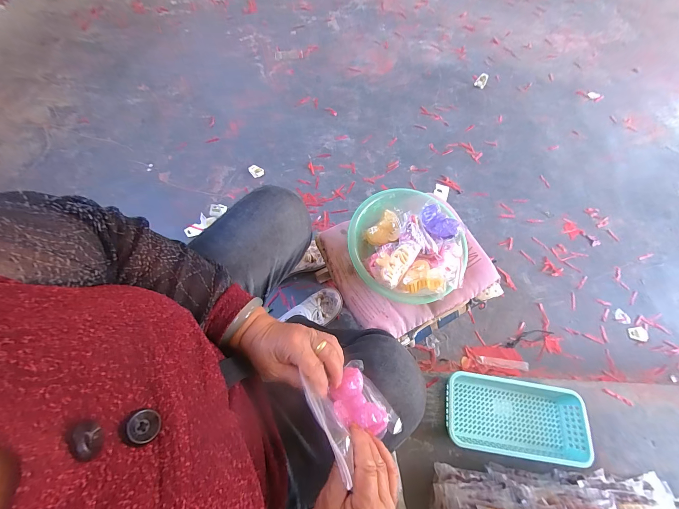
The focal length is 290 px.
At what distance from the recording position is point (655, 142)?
1.229 m

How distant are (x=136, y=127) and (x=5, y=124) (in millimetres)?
472

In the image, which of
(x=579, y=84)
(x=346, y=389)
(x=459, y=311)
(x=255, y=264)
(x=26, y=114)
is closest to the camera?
(x=346, y=389)

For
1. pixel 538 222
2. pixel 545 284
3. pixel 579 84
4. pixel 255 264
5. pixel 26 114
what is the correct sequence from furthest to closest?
pixel 579 84 > pixel 26 114 > pixel 538 222 > pixel 545 284 > pixel 255 264

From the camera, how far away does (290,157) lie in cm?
106.8

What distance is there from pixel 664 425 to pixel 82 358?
987 mm

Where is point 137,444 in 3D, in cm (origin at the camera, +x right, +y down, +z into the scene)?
(-13.9, 13.1, 19.9)

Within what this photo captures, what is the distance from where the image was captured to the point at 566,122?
4.069ft

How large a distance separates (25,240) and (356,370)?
0.343 metres

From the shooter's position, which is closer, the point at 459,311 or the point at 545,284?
the point at 459,311

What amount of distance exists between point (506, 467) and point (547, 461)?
0.228 ft

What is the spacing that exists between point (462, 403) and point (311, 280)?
19.22 inches

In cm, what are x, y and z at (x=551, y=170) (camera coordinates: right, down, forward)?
(82.1, -32.8, 112.1)

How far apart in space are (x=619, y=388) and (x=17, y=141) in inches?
77.89

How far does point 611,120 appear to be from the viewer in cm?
126.5

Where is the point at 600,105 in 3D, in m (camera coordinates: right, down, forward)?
(1.167, -0.668, 1.292)

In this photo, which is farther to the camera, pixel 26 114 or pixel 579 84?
pixel 579 84

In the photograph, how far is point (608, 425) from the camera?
1.961ft

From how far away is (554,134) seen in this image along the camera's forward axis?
1.205m

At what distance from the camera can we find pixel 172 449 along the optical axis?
20.9cm

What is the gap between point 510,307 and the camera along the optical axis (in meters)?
0.884

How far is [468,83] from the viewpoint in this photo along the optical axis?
1.265 meters

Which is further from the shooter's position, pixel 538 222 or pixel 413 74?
pixel 413 74
